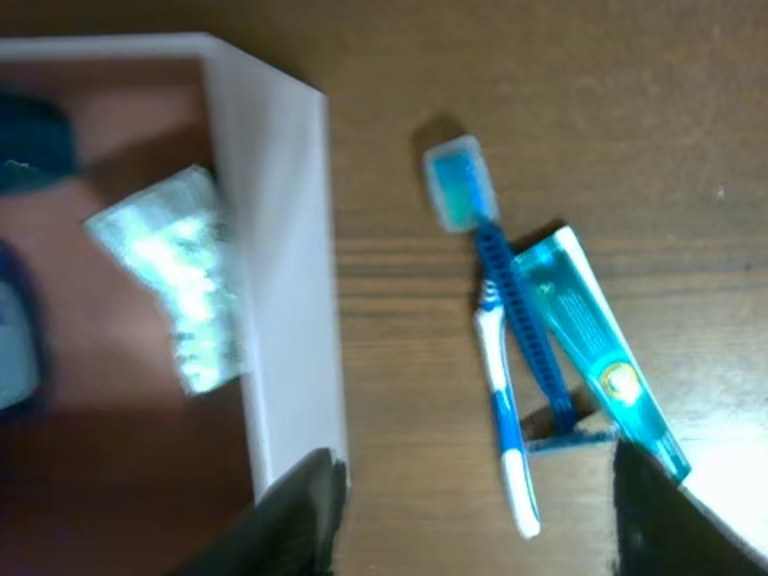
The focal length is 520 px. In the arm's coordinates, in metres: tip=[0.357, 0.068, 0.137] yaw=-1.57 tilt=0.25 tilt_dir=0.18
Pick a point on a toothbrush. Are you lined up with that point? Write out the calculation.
Toothbrush: pixel (488, 314)
Spot straight below the gripper: (470, 301)
Error right in the image: about 0.008 m
Error up in the image: about -0.004 m
Image right, in the arm's axes = (cos(yaw), sin(yaw)) = (cos(-1.57), sin(-1.57)) = (0.001, -1.000)
Image up, in the arm's axes = (-sin(yaw), cos(yaw)) = (1.000, 0.001)
Move = error right * image right + error up * image up = 0.008 * (0.001, -1.000) + (-0.004) * (1.000, 0.001) = (-0.004, -0.008) m
Goal = tip + move = (0.357, 0.068) + (-0.004, -0.008) = (0.353, 0.060) m
Length of the move = sqrt((-0.004)^2 + (-0.008)^2) = 0.009 m
Lined up (within 0.02 m)? 0.009 < 0.02, so yes
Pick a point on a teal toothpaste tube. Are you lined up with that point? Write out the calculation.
Teal toothpaste tube: pixel (552, 264)
Spot straight below the gripper: (470, 301)
Error right in the image: about 0.036 m
Error up in the image: about 0.020 m
Image right, in the arm's axes = (cos(yaw), sin(yaw)) = (cos(-1.57), sin(-1.57)) = (0.001, -1.000)
Image up, in the arm's axes = (-sin(yaw), cos(yaw)) = (1.000, 0.001)
Move = error right * image right + error up * image up = 0.036 * (0.001, -1.000) + 0.020 * (1.000, 0.001) = (0.020, -0.036) m
Goal = tip + move = (0.357, 0.068) + (0.020, -0.036) = (0.377, 0.032) m
Length of the move = sqrt(0.020^2 + (-0.036)^2) = 0.041 m
Lined up (within 0.02 m)? 0.041 >= 0.02, so no
